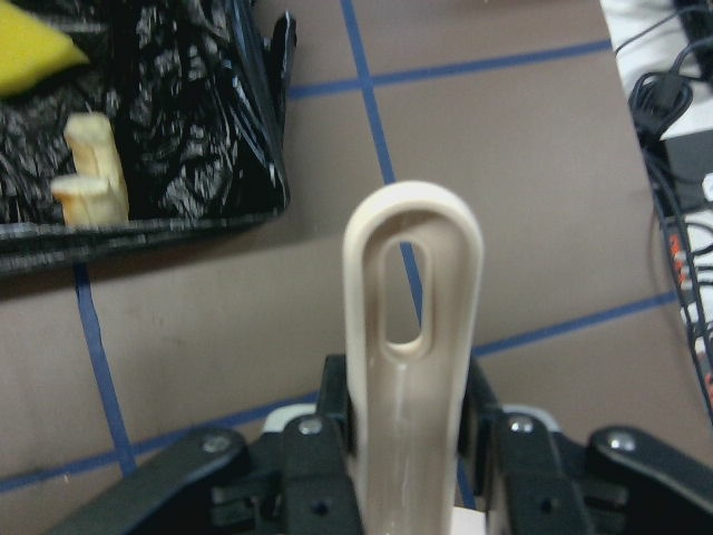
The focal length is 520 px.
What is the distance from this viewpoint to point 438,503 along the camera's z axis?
159 millimetres

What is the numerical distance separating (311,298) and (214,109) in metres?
0.15

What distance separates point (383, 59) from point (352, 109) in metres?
0.05

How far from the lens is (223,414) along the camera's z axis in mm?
364

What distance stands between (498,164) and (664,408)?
0.814 ft

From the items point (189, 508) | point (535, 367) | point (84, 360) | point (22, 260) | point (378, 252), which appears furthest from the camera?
point (535, 367)

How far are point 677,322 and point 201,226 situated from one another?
0.40 m

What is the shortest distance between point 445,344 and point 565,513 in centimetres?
6.1

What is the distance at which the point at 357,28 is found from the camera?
1.377 feet

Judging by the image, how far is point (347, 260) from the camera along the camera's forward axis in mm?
124

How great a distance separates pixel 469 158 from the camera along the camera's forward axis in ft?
1.39

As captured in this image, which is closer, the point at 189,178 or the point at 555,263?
the point at 189,178

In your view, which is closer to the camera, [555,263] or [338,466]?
[338,466]

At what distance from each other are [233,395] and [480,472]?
0.28 m

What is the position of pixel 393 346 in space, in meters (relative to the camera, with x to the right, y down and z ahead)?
(0.009, 0.023, 0.146)

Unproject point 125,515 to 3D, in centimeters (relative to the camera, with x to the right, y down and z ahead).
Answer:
(-3.8, 4.0, 8.2)

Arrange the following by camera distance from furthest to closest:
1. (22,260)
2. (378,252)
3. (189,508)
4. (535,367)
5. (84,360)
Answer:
1. (535,367)
2. (84,360)
3. (22,260)
4. (378,252)
5. (189,508)

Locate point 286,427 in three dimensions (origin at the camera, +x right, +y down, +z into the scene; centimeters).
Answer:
(-1.6, 3.4, 10.9)

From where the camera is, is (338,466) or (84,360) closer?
(338,466)

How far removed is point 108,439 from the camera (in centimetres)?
35.0

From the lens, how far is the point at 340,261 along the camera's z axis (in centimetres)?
39.2

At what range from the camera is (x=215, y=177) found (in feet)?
1.21

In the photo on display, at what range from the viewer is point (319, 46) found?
41.1 centimetres
